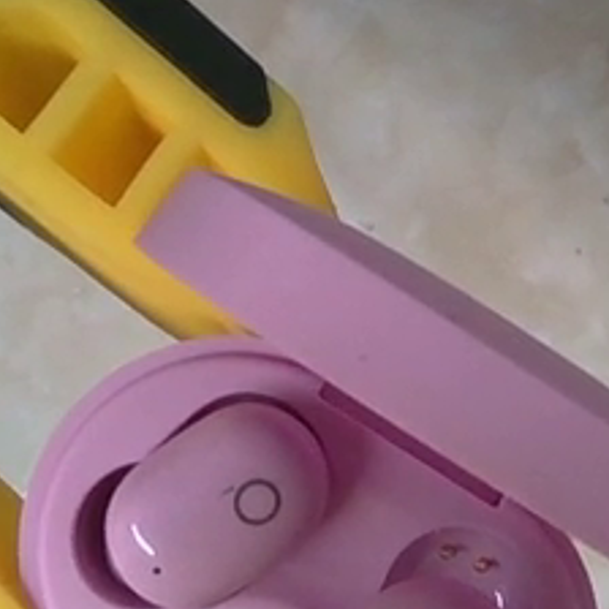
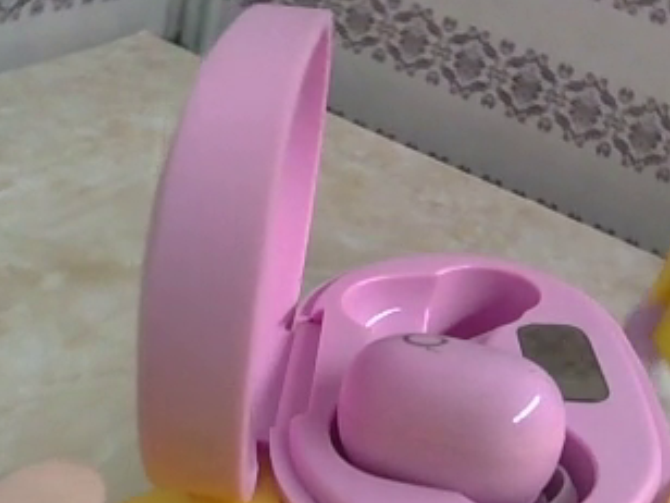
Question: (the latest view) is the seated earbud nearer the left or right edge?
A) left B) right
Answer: B)

